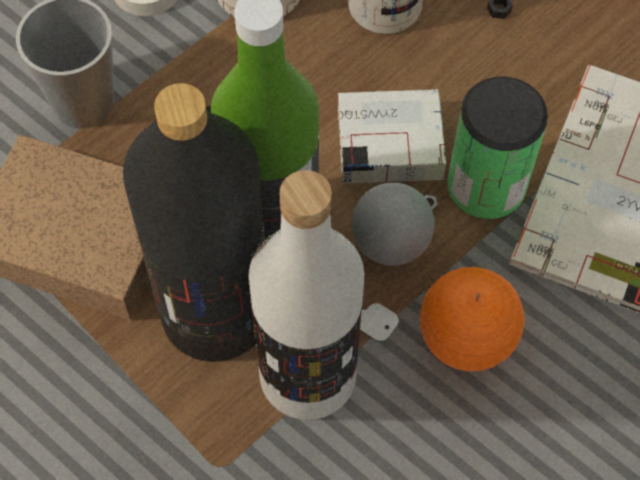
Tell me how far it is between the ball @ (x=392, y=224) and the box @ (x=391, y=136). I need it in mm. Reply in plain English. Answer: The straight-line distance between the ball @ (x=392, y=224) and the box @ (x=391, y=136) is 105 millimeters.
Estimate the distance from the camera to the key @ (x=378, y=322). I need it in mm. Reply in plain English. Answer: The key @ (x=378, y=322) lies at roughly 1048 millimeters from the camera.
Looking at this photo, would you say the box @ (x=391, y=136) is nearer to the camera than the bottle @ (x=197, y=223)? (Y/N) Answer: N
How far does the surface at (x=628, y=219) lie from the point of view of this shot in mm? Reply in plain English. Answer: The picture puts the surface at (x=628, y=219) at a depth of 1080 millimeters.
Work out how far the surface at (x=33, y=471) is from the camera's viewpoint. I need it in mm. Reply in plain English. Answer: Measured from the camera, the surface at (x=33, y=471) is 997 millimeters away.
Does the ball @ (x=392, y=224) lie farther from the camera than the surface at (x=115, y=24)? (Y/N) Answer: N
